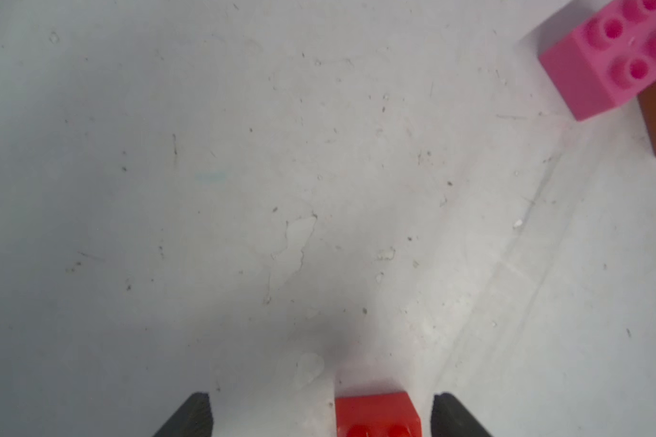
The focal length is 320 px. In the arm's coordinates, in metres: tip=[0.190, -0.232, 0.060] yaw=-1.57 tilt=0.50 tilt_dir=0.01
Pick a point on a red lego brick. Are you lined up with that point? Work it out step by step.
Red lego brick: pixel (378, 423)
Spot straight below the gripper: (325, 360)
Gap right in the picture: about 0.019 m
Gap up in the picture: about -0.016 m
Picture right, in the arm's axes = (cos(yaw), sin(yaw)) = (cos(-1.57), sin(-1.57)) = (0.001, -1.000)
Picture up, in the arm's axes = (-sin(yaw), cos(yaw)) = (1.000, 0.001)
Move = gap right * picture right + gap up * picture up = 0.019 * (0.001, -1.000) + (-0.016) * (1.000, 0.001) = (-0.016, -0.019) m
Target = tip + move = (0.190, -0.232) + (-0.016, -0.019) = (0.174, -0.251) m
Distance to move = sqrt((-0.016)^2 + (-0.019)^2) = 0.025 m
Lined up (within 0.02 m)? 0.025 >= 0.02, so no
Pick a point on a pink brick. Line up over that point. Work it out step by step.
Pink brick: pixel (626, 46)
Spot straight below the gripper: (325, 360)
Gap right in the picture: about 0.110 m
Gap up in the picture: about 0.115 m
Picture right, in the arm's axes = (cos(yaw), sin(yaw)) = (cos(-1.57), sin(-1.57)) = (0.001, -1.000)
Picture up, in the arm's axes = (-sin(yaw), cos(yaw)) = (1.000, 0.001)
Move = gap right * picture right + gap up * picture up = 0.110 * (0.001, -1.000) + 0.115 * (1.000, 0.001) = (0.115, -0.110) m
Target = tip + move = (0.190, -0.232) + (0.115, -0.110) = (0.305, -0.342) m
Distance to move = sqrt(0.115^2 + (-0.110)^2) = 0.159 m
Lined up to begin with (within 0.02 m)? 0.159 >= 0.02, so no
